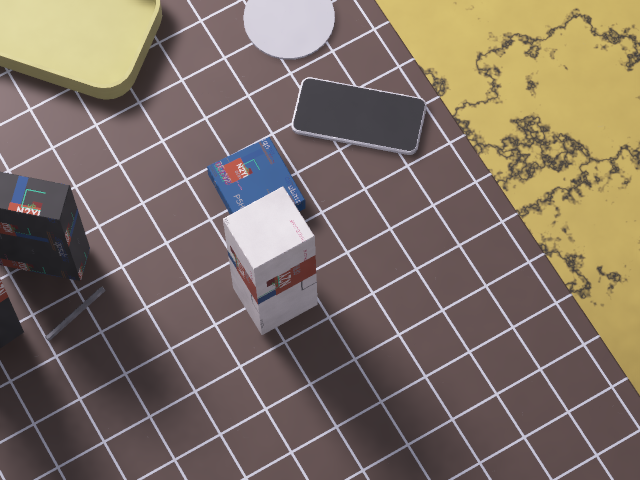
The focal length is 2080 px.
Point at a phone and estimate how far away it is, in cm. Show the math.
Position in the image: (359, 116)
Edge pixels: (296, 104), (421, 127)
Apparent size = sqrt((421 - 296)^2 + (127 - 104)^2) = 127 px
Physical size ≈ 14.3 cm
Depth = focal length * physical size / apparent size = 2080 * 14.3 / 127 = 234.2 cm
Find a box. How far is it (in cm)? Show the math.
Position in the image: (253, 176)
Edge pixels: (224, 203), (288, 171)
Apparent size = sqrt((288 - 224)^2 + (203 - 171)^2) = 72 px
Physical size ≈ 8.0 cm
Depth = focal length * physical size / apparent size = 2080 * 8.0 / 72 = 231.1 cm
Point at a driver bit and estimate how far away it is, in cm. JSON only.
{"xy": [75, 313], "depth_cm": 225.5}
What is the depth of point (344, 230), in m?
2.29
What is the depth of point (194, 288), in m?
2.27
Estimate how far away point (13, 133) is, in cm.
234.2
